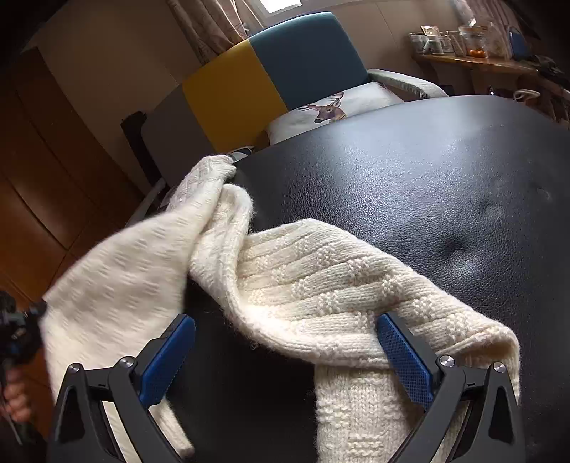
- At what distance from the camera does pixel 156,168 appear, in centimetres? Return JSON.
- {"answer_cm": 111.0}
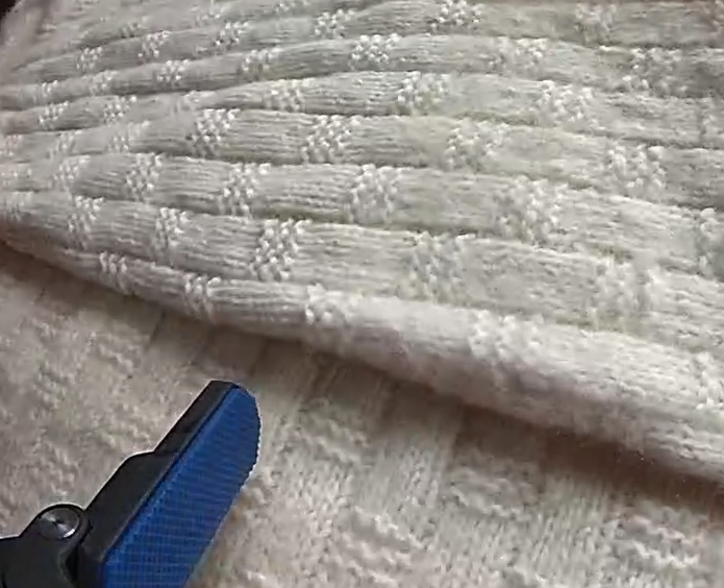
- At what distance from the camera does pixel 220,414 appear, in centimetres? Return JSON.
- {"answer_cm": 11.2}
